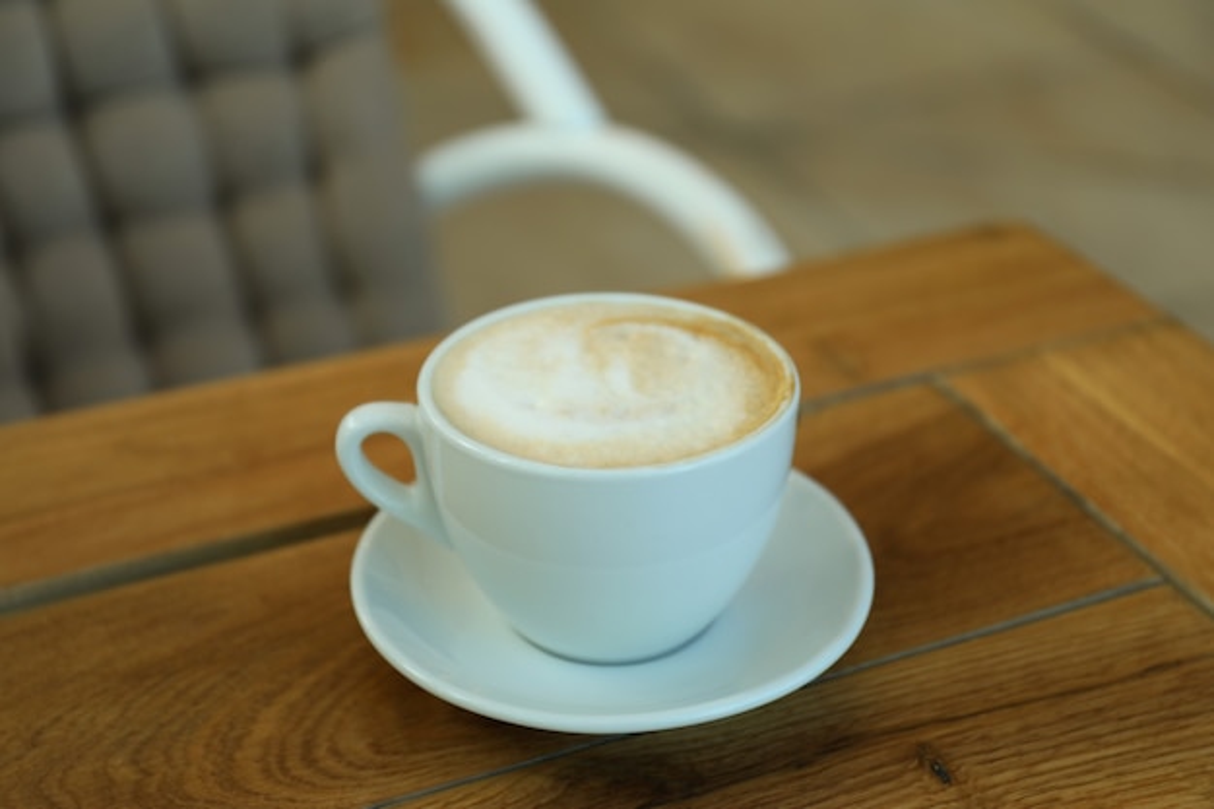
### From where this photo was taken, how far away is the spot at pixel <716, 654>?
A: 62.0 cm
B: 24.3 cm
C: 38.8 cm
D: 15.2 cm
A

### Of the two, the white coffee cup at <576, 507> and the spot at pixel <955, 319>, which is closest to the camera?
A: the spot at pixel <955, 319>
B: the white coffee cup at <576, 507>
B

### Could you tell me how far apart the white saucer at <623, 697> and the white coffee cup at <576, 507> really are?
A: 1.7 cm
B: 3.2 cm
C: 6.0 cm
C

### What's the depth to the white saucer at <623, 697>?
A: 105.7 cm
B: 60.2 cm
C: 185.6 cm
B

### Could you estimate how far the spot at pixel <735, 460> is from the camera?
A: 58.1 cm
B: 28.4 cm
A

